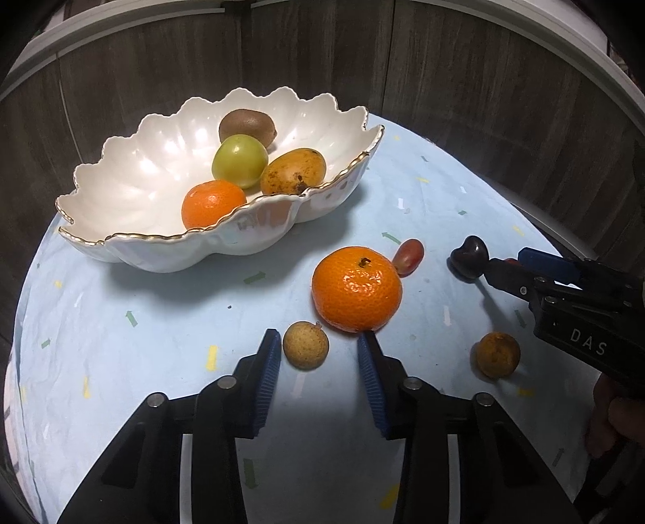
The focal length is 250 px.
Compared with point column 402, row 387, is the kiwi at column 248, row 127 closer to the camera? No
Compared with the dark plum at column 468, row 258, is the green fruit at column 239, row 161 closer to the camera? No
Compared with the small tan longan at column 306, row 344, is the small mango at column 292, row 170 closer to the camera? No
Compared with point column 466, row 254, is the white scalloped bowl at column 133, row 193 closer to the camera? No
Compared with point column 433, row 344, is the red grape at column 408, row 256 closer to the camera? No
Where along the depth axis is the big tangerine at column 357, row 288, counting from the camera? Roughly 10.9 cm.
